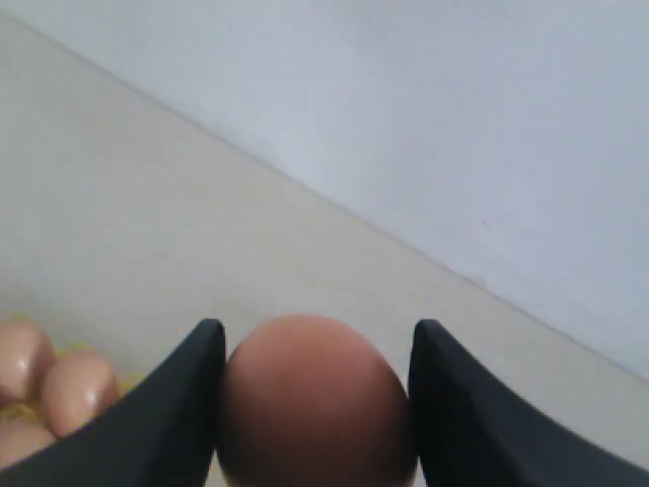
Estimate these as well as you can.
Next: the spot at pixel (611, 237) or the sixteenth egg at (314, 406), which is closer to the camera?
sixteenth egg at (314, 406)
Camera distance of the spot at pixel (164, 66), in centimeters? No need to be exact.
57
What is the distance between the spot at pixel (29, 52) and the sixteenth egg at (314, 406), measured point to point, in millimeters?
704
